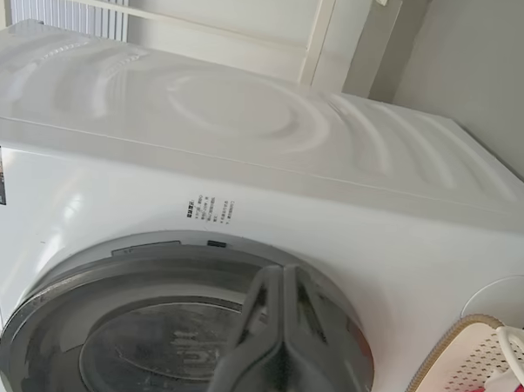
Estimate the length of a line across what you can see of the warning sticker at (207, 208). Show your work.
Real span ≈ 4.9 cm
Edges: (187, 204), (232, 214)
Apparent span = √((232 - 187)² + (214 - 204)²) = 46 px
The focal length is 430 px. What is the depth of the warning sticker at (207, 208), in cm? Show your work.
Distance from the camera = focal length × real span / apparent span = 430 × 4.9 / 46 = 45.8 cm
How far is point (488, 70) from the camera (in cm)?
81.1
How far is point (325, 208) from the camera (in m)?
0.46
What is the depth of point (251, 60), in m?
1.35
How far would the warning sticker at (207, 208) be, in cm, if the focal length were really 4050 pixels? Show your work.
Distance from the camera = focal length × real span / apparent span = 4050 × 4.9 / 46 = 431.4 cm
